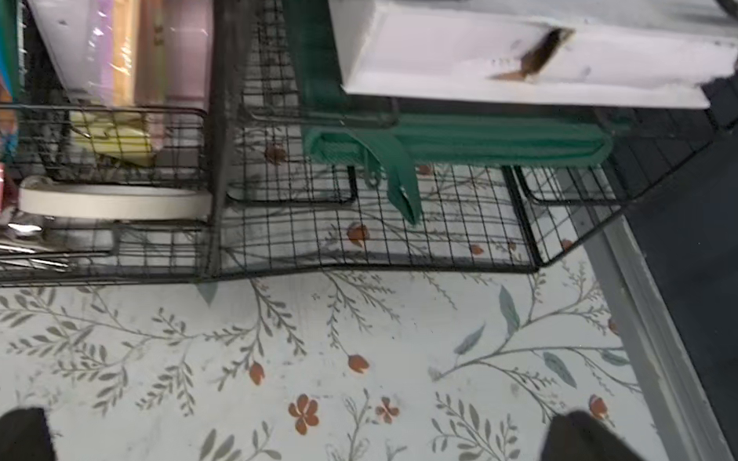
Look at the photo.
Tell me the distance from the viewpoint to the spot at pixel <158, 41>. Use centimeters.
22.6
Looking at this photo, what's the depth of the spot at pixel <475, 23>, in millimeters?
183
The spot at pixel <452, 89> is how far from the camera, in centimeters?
21.1
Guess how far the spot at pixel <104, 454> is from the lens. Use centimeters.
26.3
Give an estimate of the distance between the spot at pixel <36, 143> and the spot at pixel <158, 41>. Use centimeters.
11.6
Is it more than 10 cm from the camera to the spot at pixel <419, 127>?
yes
